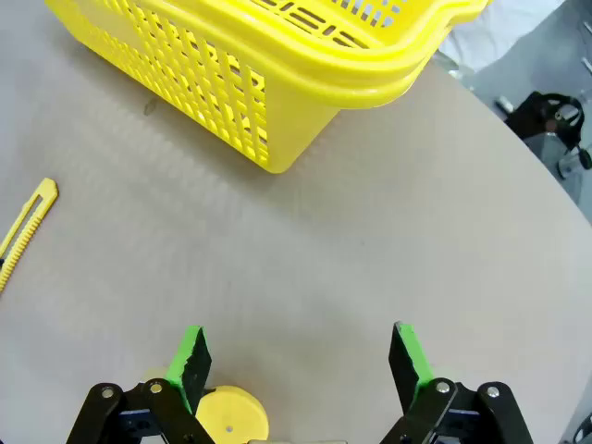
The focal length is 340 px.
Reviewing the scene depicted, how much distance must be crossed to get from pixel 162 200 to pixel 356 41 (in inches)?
9.50

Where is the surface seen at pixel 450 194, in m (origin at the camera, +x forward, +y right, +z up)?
(0.286, 0.141, 0.032)

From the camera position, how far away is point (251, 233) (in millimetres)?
255

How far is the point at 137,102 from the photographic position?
0.858ft

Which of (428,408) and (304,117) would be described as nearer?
(428,408)

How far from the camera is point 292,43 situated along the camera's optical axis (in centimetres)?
7.3

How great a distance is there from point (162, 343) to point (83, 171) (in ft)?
0.519

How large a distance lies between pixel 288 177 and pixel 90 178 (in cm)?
16.8

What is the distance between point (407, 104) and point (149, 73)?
0.232 meters

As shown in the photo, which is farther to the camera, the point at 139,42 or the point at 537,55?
the point at 537,55

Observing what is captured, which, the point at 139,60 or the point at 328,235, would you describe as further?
the point at 328,235

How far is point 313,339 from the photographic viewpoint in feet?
0.808

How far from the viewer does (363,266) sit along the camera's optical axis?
0.861 feet

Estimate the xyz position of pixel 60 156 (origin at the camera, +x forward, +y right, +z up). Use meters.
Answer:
(0.243, -0.210, 0.065)

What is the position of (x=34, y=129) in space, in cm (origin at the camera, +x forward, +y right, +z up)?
(24.3, -25.2, 9.6)

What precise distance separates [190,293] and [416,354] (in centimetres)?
17.9

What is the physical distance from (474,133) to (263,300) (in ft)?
0.868

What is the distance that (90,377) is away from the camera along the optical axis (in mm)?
214

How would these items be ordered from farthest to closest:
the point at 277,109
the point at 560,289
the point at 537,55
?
the point at 537,55
the point at 560,289
the point at 277,109

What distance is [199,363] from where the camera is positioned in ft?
0.391

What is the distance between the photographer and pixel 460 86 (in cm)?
31.5

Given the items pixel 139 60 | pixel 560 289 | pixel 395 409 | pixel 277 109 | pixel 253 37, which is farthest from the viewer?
pixel 560 289

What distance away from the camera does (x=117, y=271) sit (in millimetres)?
235
